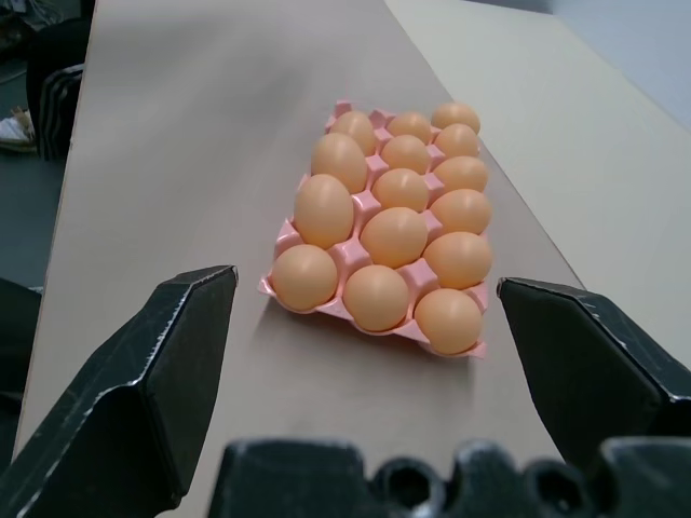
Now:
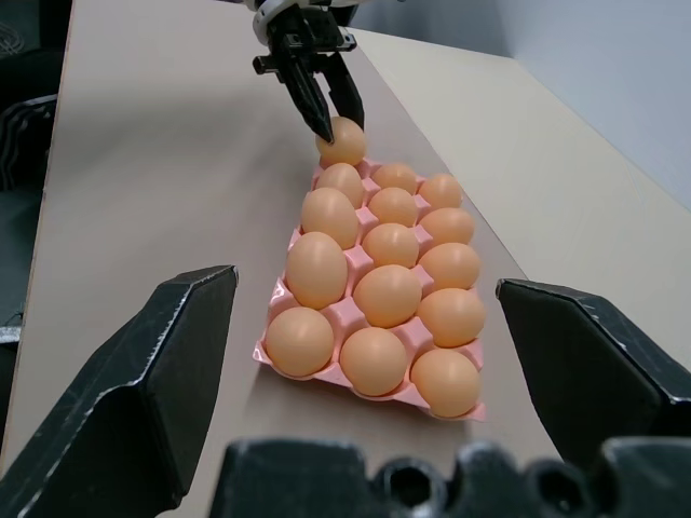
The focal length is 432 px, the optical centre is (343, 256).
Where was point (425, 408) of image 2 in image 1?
[426, 343]
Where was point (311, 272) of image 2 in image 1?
[317, 212]
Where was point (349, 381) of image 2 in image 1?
[350, 315]
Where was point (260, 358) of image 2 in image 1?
[267, 291]
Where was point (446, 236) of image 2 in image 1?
[458, 183]
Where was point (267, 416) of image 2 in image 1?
[272, 347]
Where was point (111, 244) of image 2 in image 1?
[130, 189]
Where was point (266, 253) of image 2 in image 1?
[278, 200]
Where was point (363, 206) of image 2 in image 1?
[375, 154]
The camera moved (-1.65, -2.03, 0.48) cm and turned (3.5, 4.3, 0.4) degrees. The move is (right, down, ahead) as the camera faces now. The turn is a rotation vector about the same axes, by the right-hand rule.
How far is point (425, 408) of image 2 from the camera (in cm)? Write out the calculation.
Match in image 1: (426, 343)
Lens distortion: small
With the camera's turn undone = (426, 343) rotated by (-3.5, -4.3, -0.4) degrees = (394, 369)
Disparity in y = 369 − 408 = -39 px
Pixels from centre = 369 − 256 = 113 px
Depth = (focal length × move down − pixels from centre × move ahead) / disparity = (432 × (-2.03) − 113 × 0.48) / (-39) = (-876.96 − 54.24) / (-39) = -931.2 / (-39) = 23.9 cm
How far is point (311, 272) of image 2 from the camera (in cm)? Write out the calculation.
Match in image 1: (317, 212)
Lens distortion: small
With the camera's turn undone = (317, 212) rotated by (-3.5, -4.3, -0.4) degrees = (284, 239)
Disparity in y = 239 − 272 = -33 px
Pixels from centre = 239 − 256 = -17 px
Depth = (focal length × move down − pixels from centre × move ahead) / disparity = (432 × (-2.03) − (-17) × 0.48) / (-33) = (-876.96 − (-8.16)) / (-33) = -868.8 / (-33) = 26.3 cm
